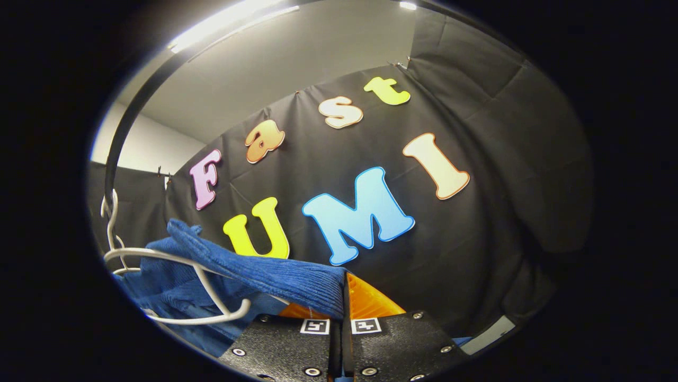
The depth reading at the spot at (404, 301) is 0.473 m.
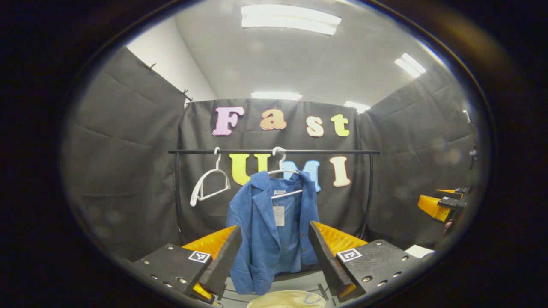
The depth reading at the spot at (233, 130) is 1.272 m.
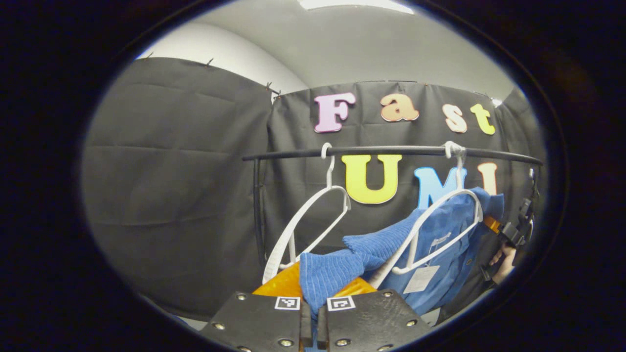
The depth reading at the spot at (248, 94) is 1.068 m.
